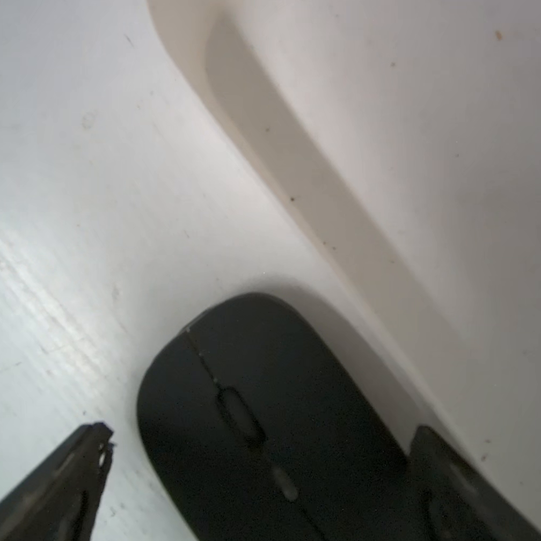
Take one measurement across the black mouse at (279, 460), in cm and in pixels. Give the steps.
True size ≈ 5.7 cm
Endpoints: (188, 523), (366, 401)
Size in pixels = √((366 - 188)² + (523 - 401)²) = 216 px
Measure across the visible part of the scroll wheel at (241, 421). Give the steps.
True size ≈ 1.7 cm
Endpoints: (220, 390), (259, 446)
Size in pixels = √((259 - 220)² + (446 - 390)²) = 68 px
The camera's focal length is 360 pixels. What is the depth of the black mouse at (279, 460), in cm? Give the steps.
Depth = focal length × true size / size in pixels = 360 × 5.7 / 216 = 9.5 cm
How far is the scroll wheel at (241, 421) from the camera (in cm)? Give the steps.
Depth = focal length × true size / size in pixels = 360 × 1.7 / 68 = 9.0 cm
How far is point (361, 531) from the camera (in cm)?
9.7
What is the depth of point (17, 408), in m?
0.108
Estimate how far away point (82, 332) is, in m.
0.108
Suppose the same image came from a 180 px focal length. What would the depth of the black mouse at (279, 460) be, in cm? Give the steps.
Depth = focal length × true size / size in pixels = 180 × 5.7 / 216 = 4.8 cm
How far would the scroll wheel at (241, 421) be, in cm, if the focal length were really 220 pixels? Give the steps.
Depth = focal length × true size / size in pixels = 220 × 1.7 / 68 = 5.5 cm
